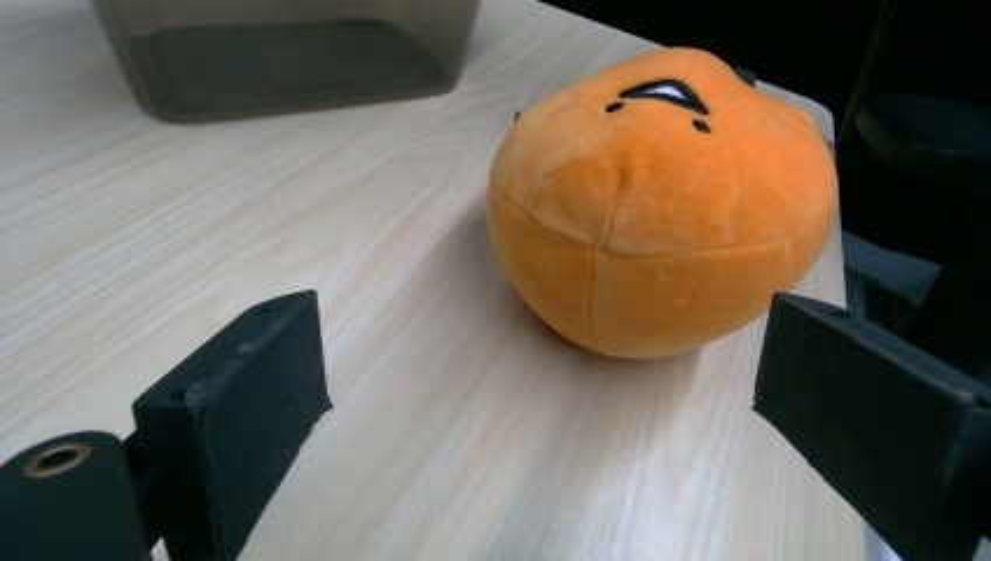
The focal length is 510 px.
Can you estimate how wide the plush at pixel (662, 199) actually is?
Approximately 11.9cm
